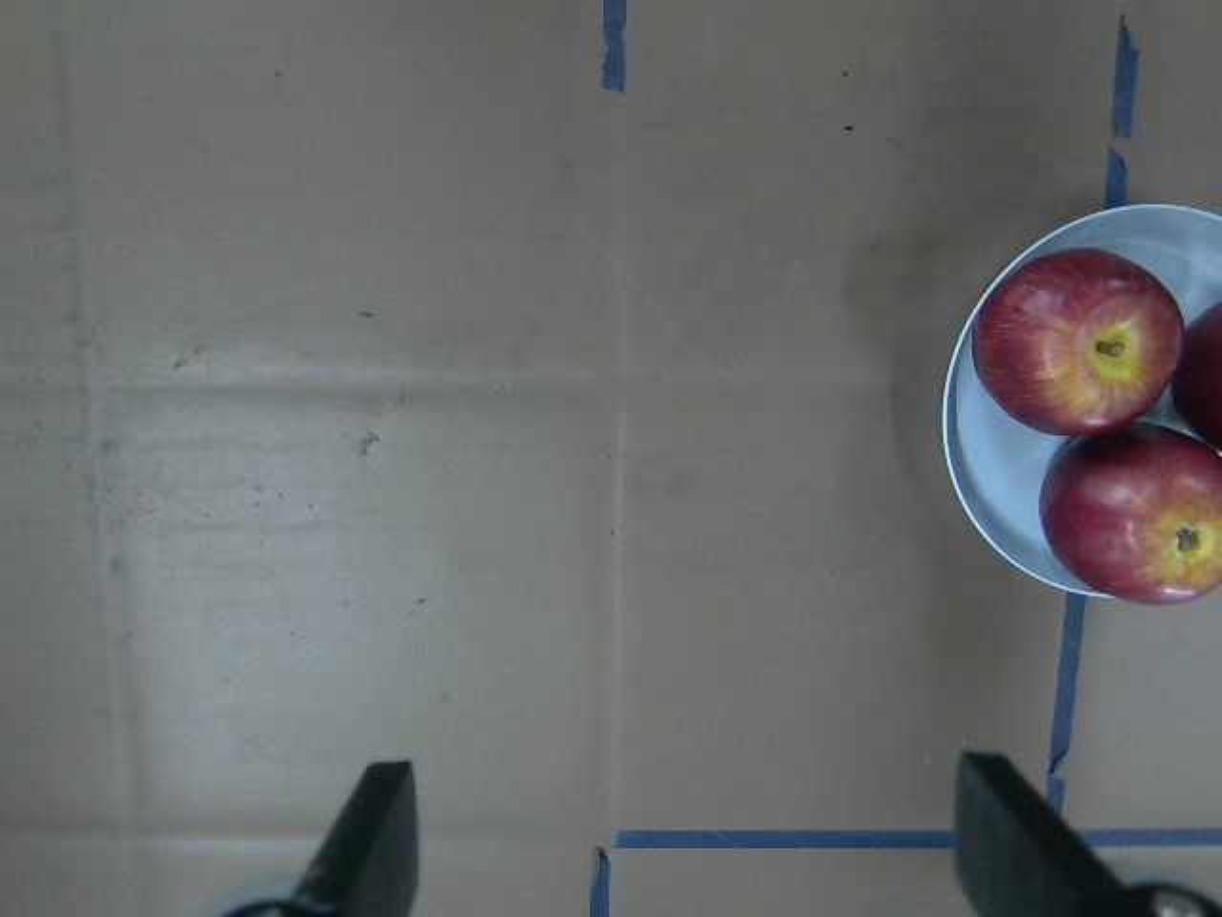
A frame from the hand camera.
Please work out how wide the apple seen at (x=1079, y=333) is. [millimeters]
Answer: approx. 79 mm
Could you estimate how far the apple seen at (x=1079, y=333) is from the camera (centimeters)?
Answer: approx. 35.1 cm
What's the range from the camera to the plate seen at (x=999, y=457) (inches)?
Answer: approx. 16.5 in
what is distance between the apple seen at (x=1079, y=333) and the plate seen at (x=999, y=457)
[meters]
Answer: approx. 0.085 m
